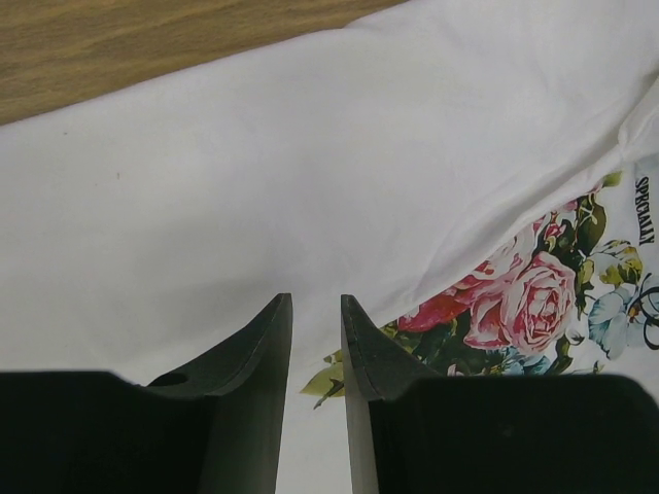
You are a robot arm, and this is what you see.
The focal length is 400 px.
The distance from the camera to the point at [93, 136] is 14.7 cm.
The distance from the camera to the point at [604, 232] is 23.1 cm.
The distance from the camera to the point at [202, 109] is 15.6 cm.
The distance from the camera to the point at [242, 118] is 16.1 cm.
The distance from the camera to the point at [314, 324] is 19.0 cm.
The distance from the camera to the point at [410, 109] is 18.1 cm.
